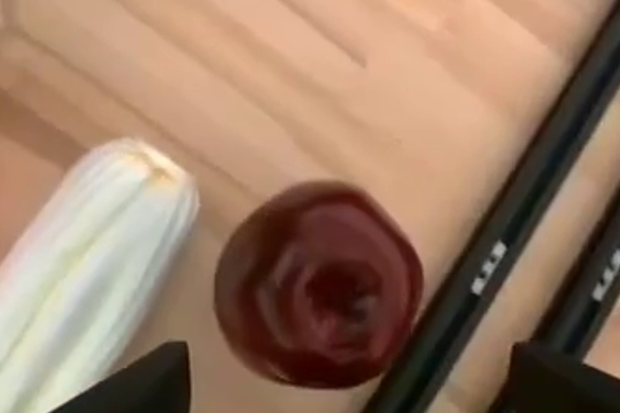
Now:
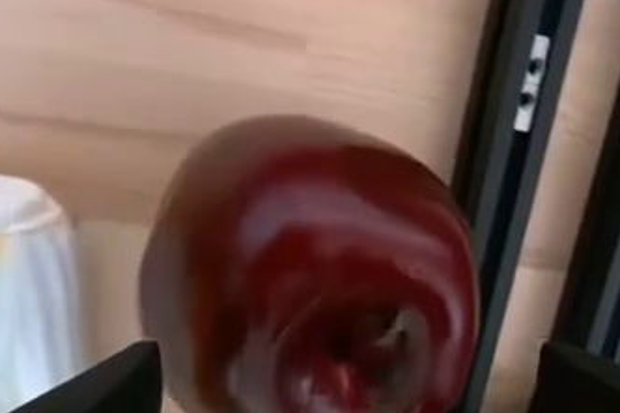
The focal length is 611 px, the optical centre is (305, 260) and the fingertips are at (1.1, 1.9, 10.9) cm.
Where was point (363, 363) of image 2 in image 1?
[344, 314]
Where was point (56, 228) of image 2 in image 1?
[196, 198]
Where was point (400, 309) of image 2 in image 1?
[372, 288]
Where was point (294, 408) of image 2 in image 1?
[293, 325]
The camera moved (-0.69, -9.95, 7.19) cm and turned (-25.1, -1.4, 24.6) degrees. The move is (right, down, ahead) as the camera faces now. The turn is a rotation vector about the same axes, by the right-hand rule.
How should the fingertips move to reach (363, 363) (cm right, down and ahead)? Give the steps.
In image 1: (344, 314)
Lens distortion: small
With the camera's turn undone = (344, 314) rotated by (25.1, 1.4, -24.6) degrees = (322, 19)
Disparity in y = 19 − 363 = -344 px
Pixels from centre = 19 − 260 = -241 px
Depth = (focal length × move down − pixels from centre × move ahead) / disparity = (611 × (-9.95) − (-241) × 7.19) / (-344) = (-6079.45 − (-1732.79)) / (-344) = -4346.66 / (-344) = 12.6 cm
Right of the camera = (x − centre x) × depth / focal length = (363 − 305) × 12.6 / 611 = 1.2 cm
Down from the camera = (y − centre y) × depth / focal length = (363 − 260) × 12.6 / 611 = 2.1 cm
From the fingertips = (right, down, depth) − fingertips = (1.2, 2.1, 12.6) − (1.1, 1.9, 10.9) = (0.1, 0.2, 1.7) cm
Would the fingertips close on that exact spot? maybe
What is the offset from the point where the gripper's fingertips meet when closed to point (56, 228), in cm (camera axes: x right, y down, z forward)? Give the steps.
In image 1: (196, 198)
Lens distortion: small
With the camera's turn undone = (196, 198) rotated by (25.1, 1.4, -24.6) degrees = (117, -35)
Disparity in y = -35 − 228 = -263 px
Pixels from centre = -35 − 260 = -295 px
Depth = (focal length × move down − pixels from centre × move ahead) / disparity = (611 × (-9.95) − (-295) × 7.19) / (-263) = (-6079.45 − (-2121.05)) / (-263) = -3958.4 / (-263) = 15.1 cm
Right of the camera = (x − centre x) × depth / focal length = (56 − 305) × 15.1 / 611 = -6.2 cm
Down from the camera = (y − centre y) × depth / focal length = (228 − 260) × 15.1 / 611 = -0.8 cm
From the fingertips = (right, down, depth) − fingertips = (-6.2, -0.8, 15.1) − (1.1, 1.9, 10.9) = (-7.3, -2.7, 4.2) cm
Would the fingertips close on that exact spot? no
